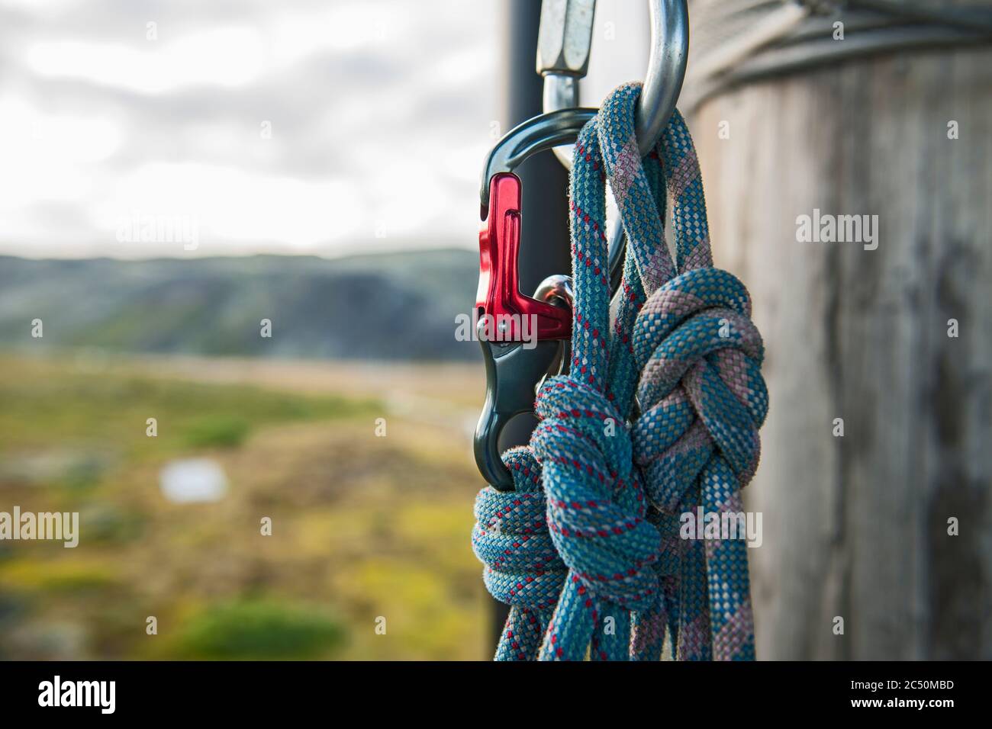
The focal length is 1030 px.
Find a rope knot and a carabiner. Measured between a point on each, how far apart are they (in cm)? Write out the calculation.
Rope knot: at (697, 382), depth ≈ 29.7 cm
Carabiner: at (501, 297), depth ≈ 30.6 cm
Difference across the image ≈ 6.2 cm
Depth difference = 30.6 - 29.7 = 0.9 cm
Straight-line distance = √(difference across the image² + depth difference²) = √(6.2² + 0.9²) = 6.3 cm
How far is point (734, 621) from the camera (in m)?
0.286
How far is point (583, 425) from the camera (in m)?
0.290
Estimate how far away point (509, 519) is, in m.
0.311
